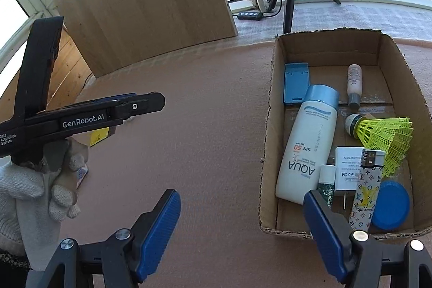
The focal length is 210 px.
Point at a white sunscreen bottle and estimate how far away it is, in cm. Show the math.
Position in the image: (308, 146)
Edge pixels: (286, 144), (328, 157)
Apparent span = sqrt((328 - 286)^2 + (157 - 144)^2) = 44 px
Real span: about 4.7 cm
Depth = focal length * real span / apparent span = 210 * 4.7 / 44 = 22.4 cm
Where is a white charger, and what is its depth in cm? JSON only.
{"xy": [347, 170], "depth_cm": 18.4}
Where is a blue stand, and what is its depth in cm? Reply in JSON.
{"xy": [295, 83], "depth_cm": 28.5}
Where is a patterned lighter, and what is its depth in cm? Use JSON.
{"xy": [366, 190], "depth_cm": 15.8}
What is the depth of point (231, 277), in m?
0.192
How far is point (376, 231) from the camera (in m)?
0.160
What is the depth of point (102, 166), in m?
0.351
